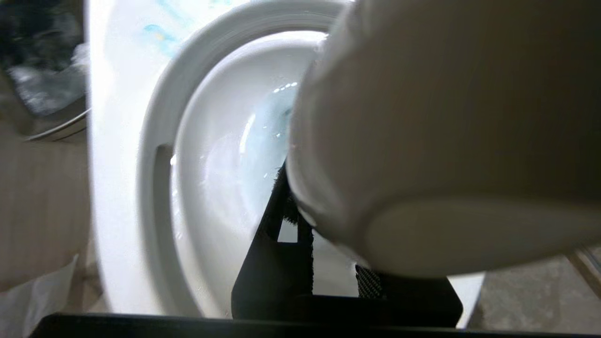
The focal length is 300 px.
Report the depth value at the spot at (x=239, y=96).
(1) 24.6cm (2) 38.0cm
(2) 38.0cm
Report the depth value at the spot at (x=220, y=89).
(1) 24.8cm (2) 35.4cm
(2) 35.4cm
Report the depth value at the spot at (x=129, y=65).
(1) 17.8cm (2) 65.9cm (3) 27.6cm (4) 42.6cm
(3) 27.6cm
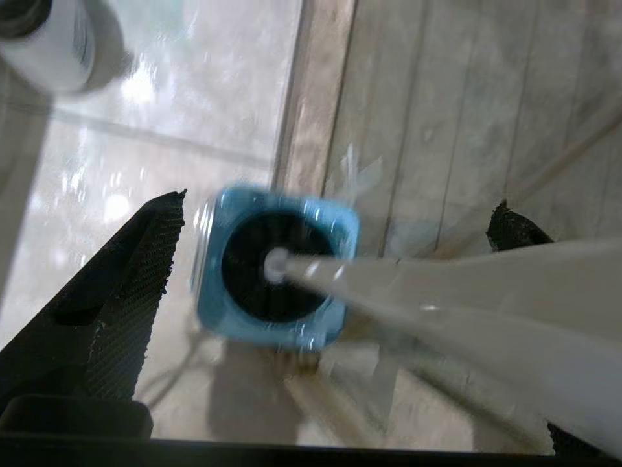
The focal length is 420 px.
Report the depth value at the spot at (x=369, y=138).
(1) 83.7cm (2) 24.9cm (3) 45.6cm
(3) 45.6cm
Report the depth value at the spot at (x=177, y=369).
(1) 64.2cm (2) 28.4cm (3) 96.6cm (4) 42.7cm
(4) 42.7cm
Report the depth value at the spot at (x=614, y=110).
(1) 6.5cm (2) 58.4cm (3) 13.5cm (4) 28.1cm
(2) 58.4cm
